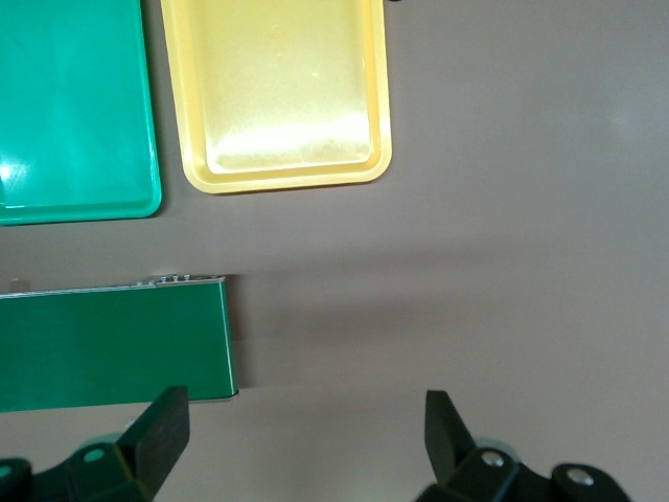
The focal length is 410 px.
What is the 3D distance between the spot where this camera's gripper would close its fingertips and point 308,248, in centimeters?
39.5

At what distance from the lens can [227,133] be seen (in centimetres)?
52.9

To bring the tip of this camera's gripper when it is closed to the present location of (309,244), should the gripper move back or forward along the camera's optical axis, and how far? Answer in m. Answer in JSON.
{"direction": "forward", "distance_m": 0.388}

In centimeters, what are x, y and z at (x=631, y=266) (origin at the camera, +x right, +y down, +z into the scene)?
(41.0, 1.9, 55.8)

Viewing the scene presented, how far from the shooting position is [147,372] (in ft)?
1.661

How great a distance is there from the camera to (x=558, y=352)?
1.891 feet

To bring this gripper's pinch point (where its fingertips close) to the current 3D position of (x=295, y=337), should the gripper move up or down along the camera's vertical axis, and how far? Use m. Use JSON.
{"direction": "down", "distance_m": 0.060}

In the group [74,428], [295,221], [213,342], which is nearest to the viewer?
[213,342]

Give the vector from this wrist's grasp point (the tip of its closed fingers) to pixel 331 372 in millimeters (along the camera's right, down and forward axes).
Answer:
(3, 112, 416)

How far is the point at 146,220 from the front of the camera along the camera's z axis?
546 mm

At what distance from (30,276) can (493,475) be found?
2.147ft

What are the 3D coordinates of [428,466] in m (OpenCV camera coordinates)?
(0.136, 0.321, 0.602)

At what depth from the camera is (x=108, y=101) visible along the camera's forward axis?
20.57 inches

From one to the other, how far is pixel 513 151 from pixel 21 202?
0.664 m

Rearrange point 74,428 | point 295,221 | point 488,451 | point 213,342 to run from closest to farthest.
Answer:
point 488,451
point 213,342
point 295,221
point 74,428

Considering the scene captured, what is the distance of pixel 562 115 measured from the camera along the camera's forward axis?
527 mm

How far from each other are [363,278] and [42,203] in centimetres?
44.7

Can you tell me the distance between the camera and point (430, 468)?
1.976 feet

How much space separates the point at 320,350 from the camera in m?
0.574

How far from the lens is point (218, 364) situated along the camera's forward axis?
0.512 meters

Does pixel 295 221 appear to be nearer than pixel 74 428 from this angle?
Yes

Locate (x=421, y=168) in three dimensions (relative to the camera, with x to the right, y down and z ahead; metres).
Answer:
(0.112, -0.111, 0.537)

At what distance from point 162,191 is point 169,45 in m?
0.181

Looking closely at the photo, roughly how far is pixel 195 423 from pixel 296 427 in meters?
0.148

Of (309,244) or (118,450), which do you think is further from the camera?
(309,244)

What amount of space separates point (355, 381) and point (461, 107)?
402mm
